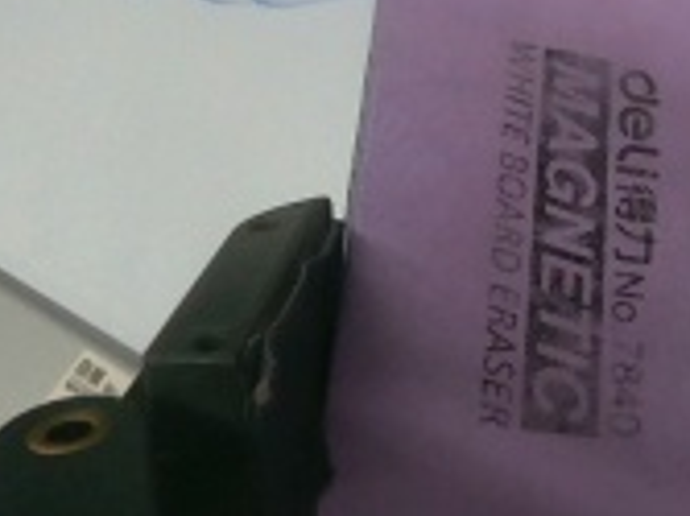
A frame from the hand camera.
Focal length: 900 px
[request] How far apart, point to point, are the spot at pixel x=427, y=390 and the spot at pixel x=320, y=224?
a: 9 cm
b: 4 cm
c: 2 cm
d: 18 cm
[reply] c
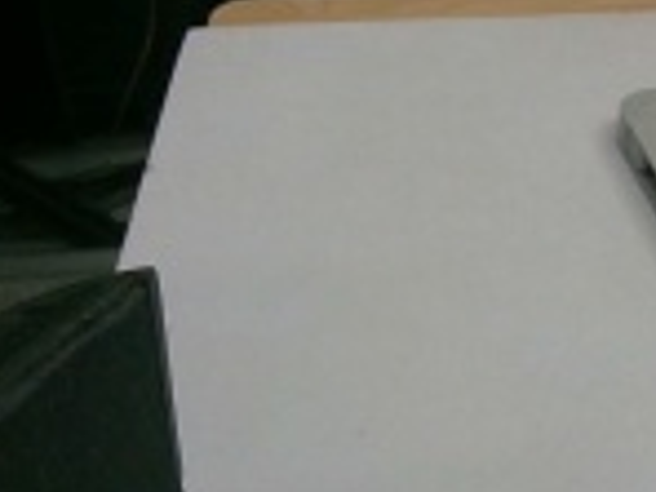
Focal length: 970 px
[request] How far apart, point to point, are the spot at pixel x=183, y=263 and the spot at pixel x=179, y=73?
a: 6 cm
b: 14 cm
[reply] b
